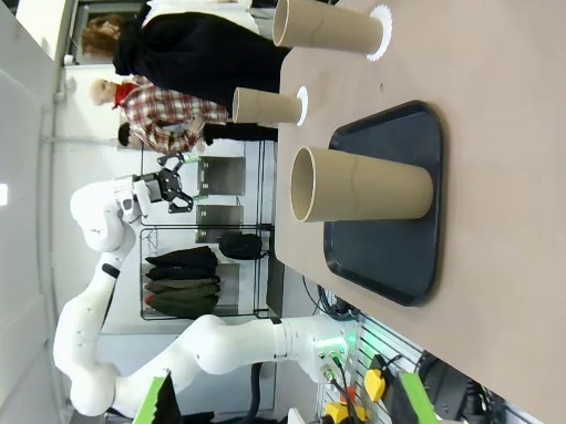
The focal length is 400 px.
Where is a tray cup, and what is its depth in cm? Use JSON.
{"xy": [362, 185], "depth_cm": 41.8}
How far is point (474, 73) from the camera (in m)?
0.361
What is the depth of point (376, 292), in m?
0.570
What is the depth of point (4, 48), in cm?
239.8
